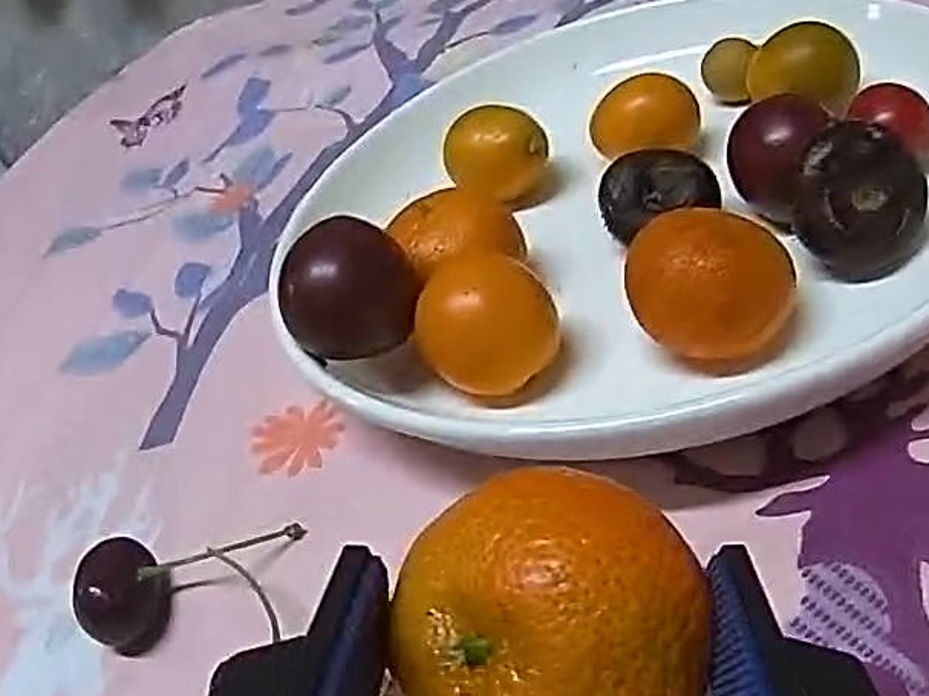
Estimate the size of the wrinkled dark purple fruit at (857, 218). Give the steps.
True size: about 4.3 cm
Edge pixels: (845, 279), (876, 124)
Size in pixels = sqrt((876 - 845)^2 + (279 - 124)^2) = 158 px
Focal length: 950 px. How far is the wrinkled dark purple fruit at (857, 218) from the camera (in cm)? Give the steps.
Depth = focal length * true size / size in pixels = 950 * 4.3 / 158 = 25.9 cm
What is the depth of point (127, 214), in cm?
46.6
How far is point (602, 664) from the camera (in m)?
0.10
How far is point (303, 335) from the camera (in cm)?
24.8
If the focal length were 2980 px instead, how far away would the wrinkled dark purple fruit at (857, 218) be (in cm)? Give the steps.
Depth = focal length * true size / size in pixels = 2980 * 4.3 / 158 = 81.1 cm
